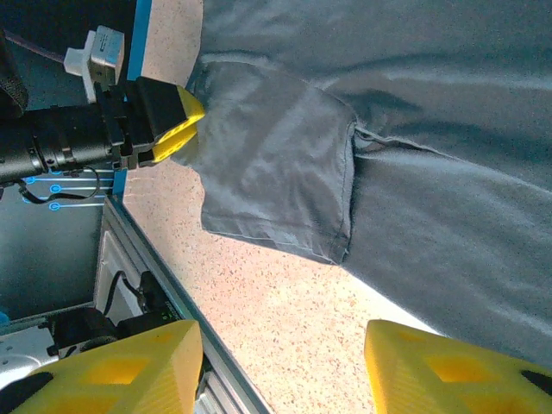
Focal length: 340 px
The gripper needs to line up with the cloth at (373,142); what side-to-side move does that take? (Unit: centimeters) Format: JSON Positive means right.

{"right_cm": 6.3}

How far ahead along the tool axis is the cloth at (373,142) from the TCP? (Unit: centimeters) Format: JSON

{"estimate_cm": 16.0}

